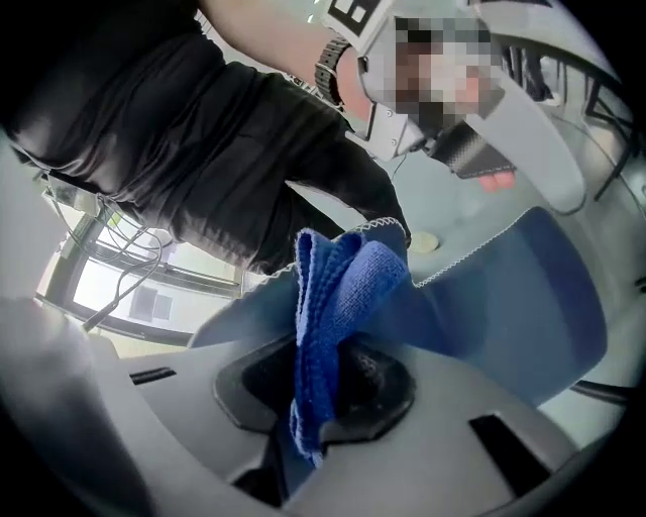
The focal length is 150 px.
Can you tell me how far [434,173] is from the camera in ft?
2.283

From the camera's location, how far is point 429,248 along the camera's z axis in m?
0.654

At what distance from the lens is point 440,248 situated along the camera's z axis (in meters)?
0.621

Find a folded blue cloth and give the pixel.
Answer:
[341,284]

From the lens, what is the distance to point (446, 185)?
2.096ft

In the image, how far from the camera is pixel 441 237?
0.630 meters

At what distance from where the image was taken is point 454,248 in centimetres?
57.4

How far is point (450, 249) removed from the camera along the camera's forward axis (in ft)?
1.923
